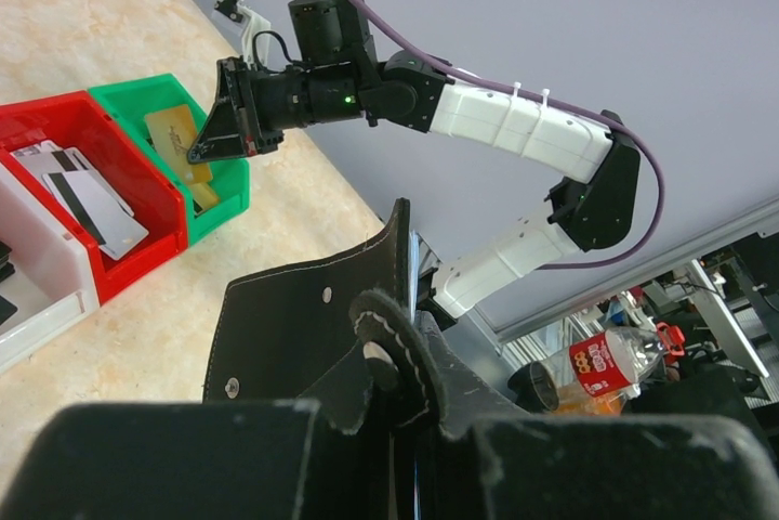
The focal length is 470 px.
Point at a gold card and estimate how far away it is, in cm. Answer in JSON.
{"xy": [171, 124], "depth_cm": 55.4}
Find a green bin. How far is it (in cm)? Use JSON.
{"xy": [136, 98], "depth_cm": 52.6}
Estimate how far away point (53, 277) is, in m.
0.41
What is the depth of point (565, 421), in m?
0.04
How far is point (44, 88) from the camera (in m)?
0.52
